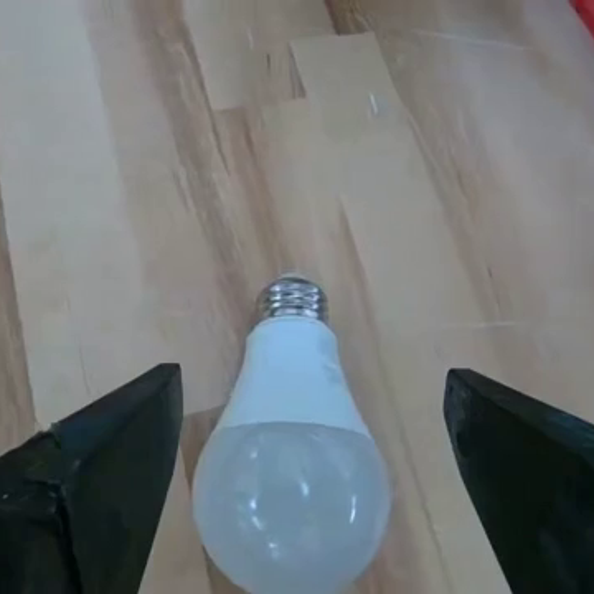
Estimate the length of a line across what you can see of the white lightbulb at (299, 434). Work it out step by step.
True span: about 4.8 cm
Edge pixels: (210, 434), (370, 434)
Span in pixels = 370 - 210 = 160 px
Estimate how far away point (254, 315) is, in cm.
21.1
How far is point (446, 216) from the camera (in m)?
0.236
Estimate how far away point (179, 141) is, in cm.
22.8
